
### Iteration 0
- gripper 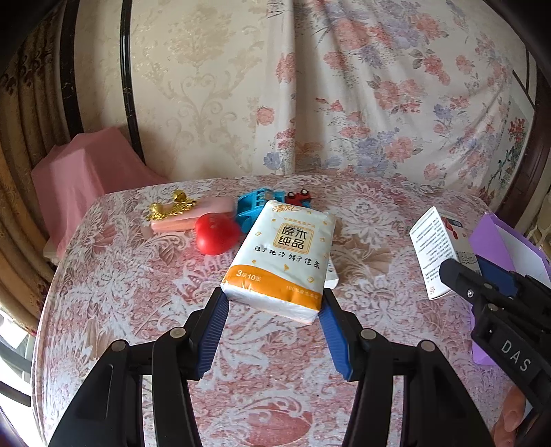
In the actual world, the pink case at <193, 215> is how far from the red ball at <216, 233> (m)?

0.071


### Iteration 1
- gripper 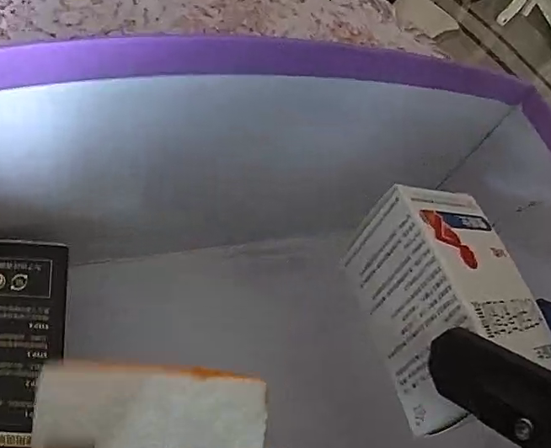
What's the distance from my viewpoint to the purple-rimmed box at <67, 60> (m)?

0.113

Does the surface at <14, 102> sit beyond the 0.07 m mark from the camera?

yep

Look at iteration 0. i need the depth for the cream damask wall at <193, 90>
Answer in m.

0.537

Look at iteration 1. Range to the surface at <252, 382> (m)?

0.106

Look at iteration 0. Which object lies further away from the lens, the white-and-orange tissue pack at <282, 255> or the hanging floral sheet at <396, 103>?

hanging floral sheet

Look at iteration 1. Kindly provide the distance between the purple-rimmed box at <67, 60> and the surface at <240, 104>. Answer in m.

0.052

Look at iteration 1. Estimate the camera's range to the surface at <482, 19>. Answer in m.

2.686

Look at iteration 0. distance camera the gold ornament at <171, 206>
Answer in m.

0.317

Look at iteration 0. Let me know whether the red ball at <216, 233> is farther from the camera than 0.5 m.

nope

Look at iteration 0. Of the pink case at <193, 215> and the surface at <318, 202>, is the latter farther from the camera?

yep

